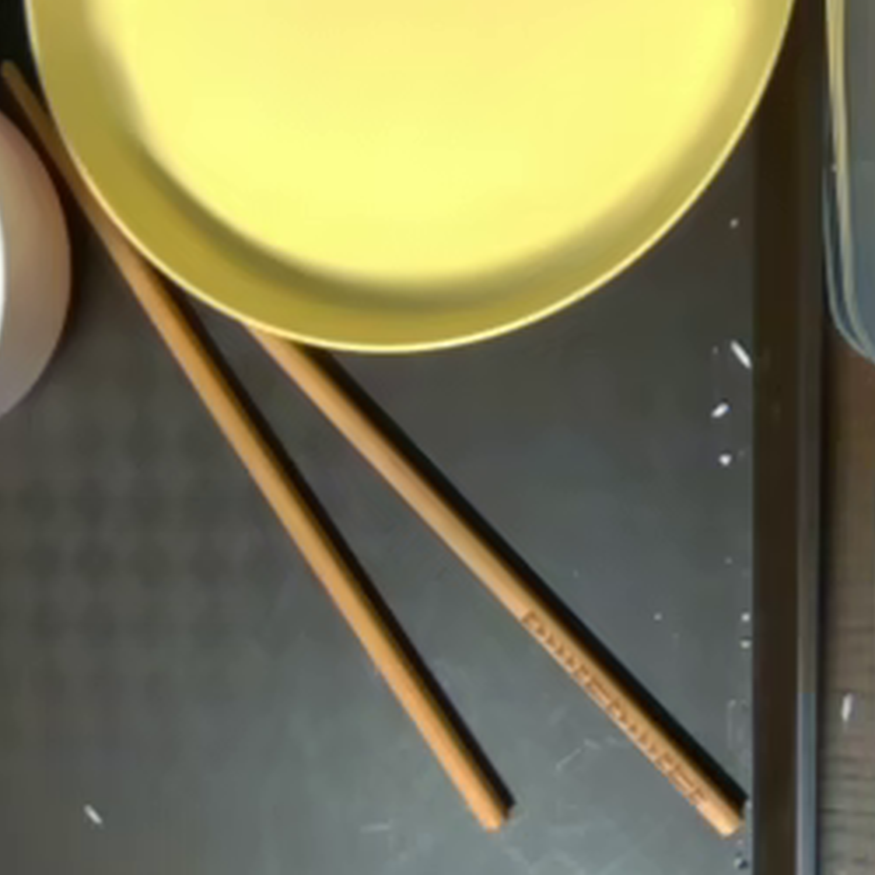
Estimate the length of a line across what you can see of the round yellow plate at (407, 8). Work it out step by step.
True span ≈ 17.7 cm
Edge pixels: (40, 73), (768, 73)
Span in the image = 768 - 40 = 728 px
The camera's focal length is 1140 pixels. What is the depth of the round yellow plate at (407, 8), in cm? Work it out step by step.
Distance from the camera = focal length * true span / span in the image = 1140 * 17.7 / 728 = 27.7 cm
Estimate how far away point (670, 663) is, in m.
0.281
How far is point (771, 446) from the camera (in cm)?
26.8
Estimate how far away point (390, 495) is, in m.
0.295
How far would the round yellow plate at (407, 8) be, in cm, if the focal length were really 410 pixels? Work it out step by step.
Distance from the camera = focal length * true span / span in the image = 410 * 17.7 / 728 = 10.0 cm
